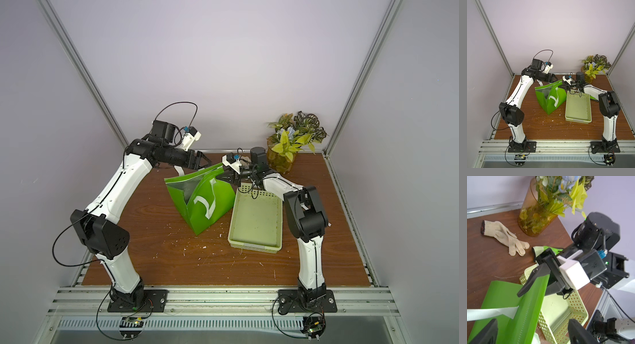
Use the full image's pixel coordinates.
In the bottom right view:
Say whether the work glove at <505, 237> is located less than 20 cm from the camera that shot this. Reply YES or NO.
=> NO
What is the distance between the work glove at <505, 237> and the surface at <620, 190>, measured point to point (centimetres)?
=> ~59.9 cm
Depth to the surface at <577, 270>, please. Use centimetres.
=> ~13.1 cm
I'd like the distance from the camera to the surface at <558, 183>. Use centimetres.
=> ~34.7 cm
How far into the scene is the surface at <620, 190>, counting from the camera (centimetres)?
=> ~56.5 cm
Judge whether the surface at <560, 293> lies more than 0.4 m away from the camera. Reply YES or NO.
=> NO
